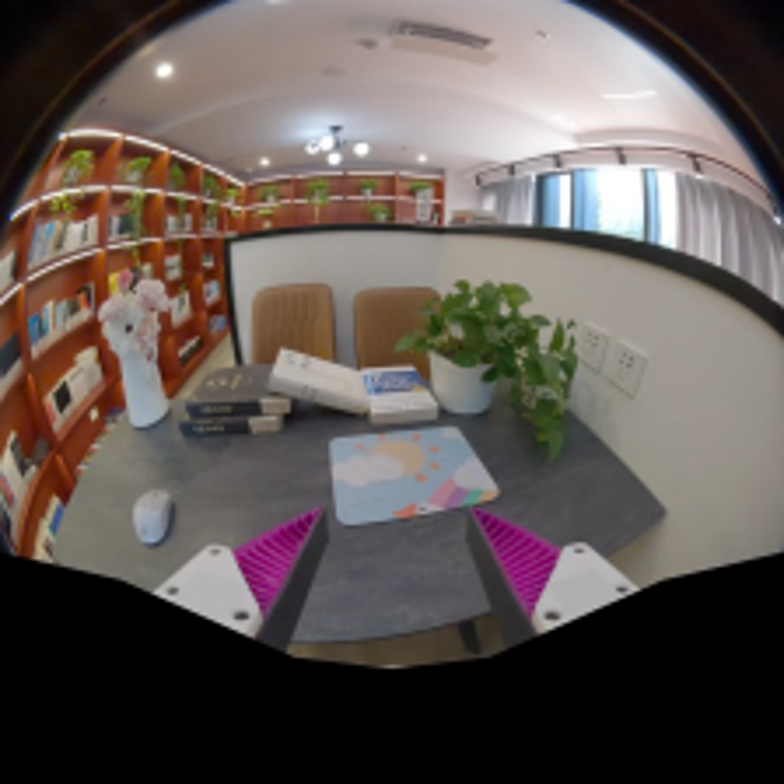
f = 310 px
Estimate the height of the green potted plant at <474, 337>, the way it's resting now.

26.6 cm

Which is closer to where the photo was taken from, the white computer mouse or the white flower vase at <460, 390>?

The white computer mouse

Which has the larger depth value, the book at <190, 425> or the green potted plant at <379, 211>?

The green potted plant

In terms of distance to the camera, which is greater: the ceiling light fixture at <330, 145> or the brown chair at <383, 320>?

The ceiling light fixture

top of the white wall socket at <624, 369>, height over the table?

21.6 cm

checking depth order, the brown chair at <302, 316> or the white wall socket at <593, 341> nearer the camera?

The white wall socket

